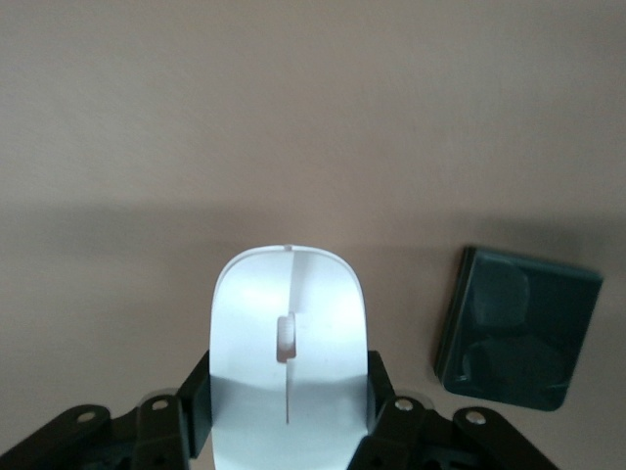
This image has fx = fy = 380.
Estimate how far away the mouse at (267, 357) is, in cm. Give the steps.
True span ≈ 5.4 cm
Opposite edges: (209, 357), (366, 357)
Span in pixels = 366 - 209 = 157 px
Distance = focal length · true span / span in pixels = 380 · 5.4 / 157 = 13.1 cm
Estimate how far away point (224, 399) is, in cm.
13.2
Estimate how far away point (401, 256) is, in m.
0.216
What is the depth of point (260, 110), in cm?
20.5
